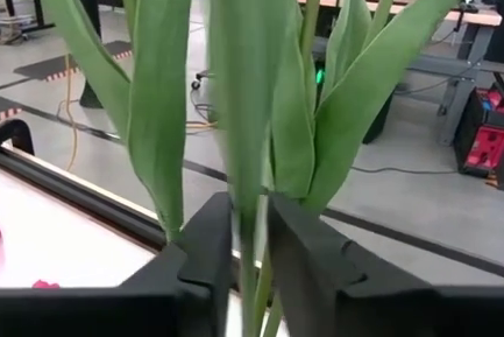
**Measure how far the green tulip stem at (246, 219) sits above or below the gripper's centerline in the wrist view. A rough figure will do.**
down 5 millimeters

